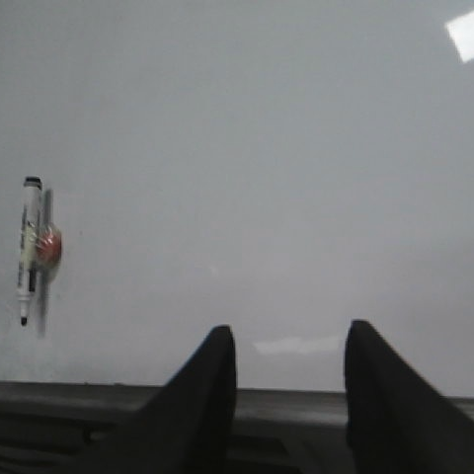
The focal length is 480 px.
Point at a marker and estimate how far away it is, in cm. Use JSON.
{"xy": [29, 248], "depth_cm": 44.1}
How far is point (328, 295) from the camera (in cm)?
29.3
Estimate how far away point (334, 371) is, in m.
0.285
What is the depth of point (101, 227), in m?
0.416
